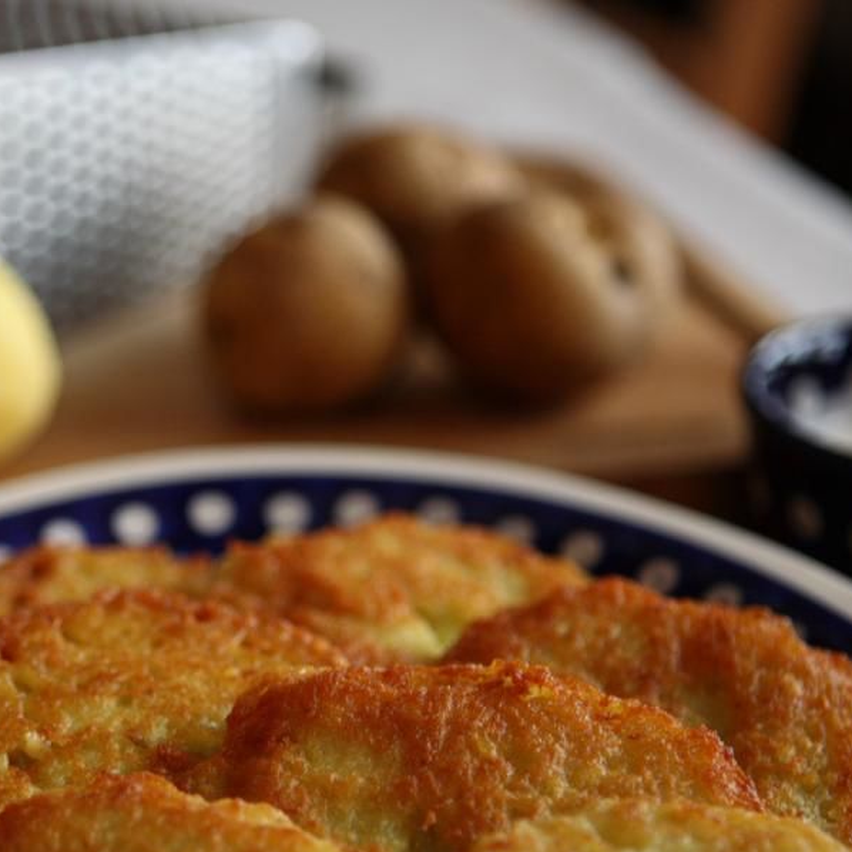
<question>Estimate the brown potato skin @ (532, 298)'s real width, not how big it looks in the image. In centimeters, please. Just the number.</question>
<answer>5.5</answer>
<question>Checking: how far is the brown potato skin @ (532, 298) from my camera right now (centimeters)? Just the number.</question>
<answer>56.7</answer>
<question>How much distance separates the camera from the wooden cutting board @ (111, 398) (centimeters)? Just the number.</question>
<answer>60.5</answer>
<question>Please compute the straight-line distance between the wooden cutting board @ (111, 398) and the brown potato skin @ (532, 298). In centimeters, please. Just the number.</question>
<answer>10.9</answer>
